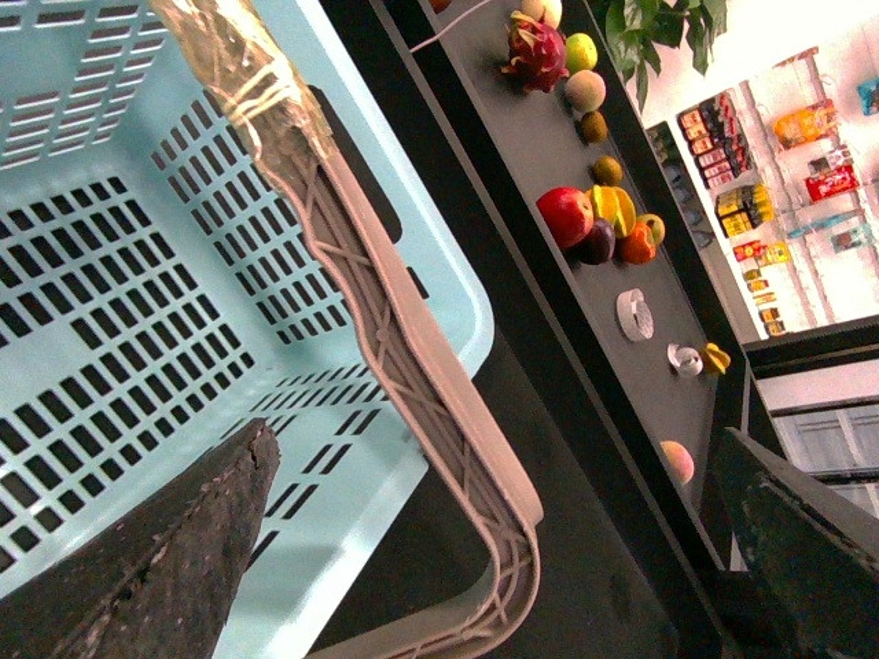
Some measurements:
is the gripper right of the basket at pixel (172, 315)
[A] Yes [B] No
A
Distance of the basket from the lens?
[A] 90 millimeters [B] 190 millimeters [C] 843 millimeters [D] 400 millimeters
D
